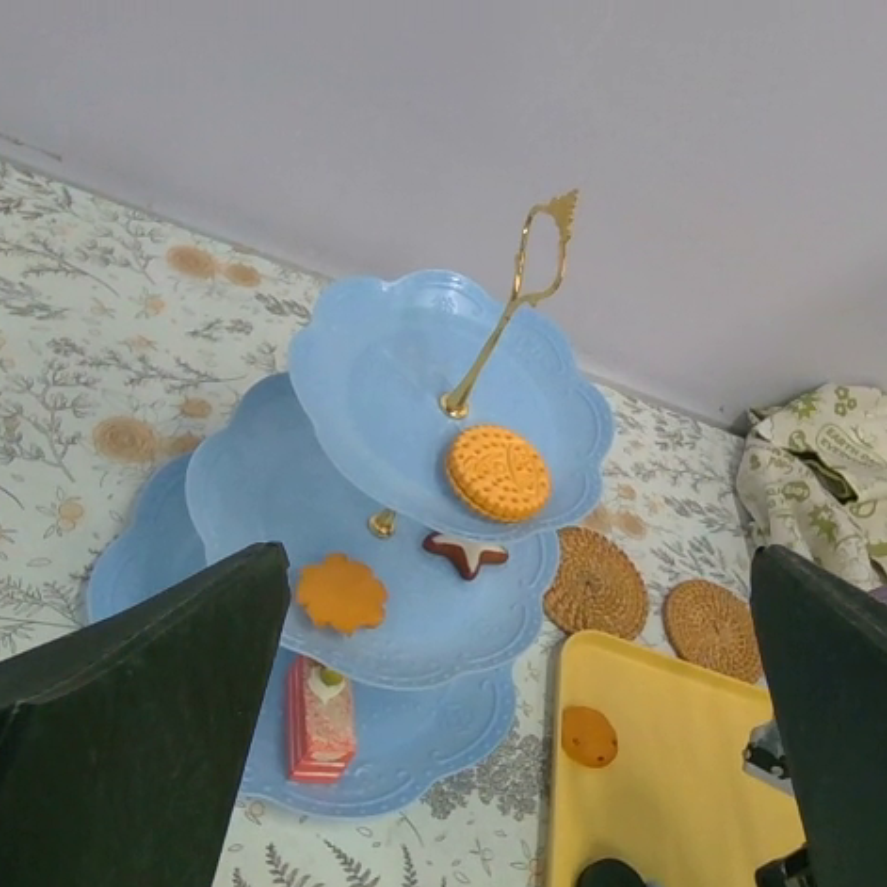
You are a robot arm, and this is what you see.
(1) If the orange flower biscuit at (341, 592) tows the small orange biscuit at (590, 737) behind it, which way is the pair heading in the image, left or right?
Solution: left
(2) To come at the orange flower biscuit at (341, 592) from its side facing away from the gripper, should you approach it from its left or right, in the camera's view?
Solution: left
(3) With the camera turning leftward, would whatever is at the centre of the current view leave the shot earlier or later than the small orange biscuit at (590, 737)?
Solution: later
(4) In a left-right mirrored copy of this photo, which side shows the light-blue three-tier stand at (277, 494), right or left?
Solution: right
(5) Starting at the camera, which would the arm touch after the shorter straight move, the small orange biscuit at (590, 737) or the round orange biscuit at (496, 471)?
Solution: the round orange biscuit
